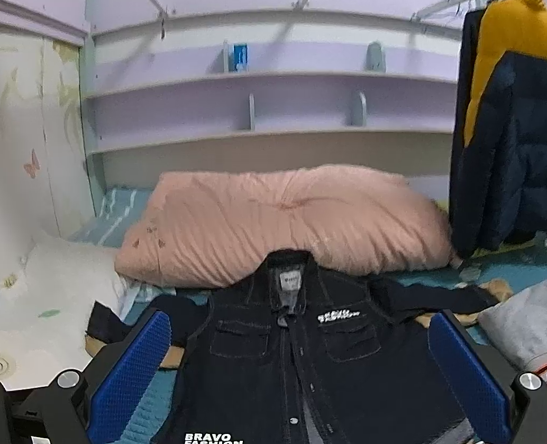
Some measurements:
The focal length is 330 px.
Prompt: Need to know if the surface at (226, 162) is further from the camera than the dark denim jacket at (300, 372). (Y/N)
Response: Y

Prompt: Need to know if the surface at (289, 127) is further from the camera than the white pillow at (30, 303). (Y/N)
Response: Y

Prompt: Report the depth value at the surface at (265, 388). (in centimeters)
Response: That's 52.8 centimeters.

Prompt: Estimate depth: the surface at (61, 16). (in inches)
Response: Maybe 33.2 inches.

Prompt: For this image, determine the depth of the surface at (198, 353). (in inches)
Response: Roughly 23.9 inches.

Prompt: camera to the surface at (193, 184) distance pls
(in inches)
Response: About 42.1 inches.

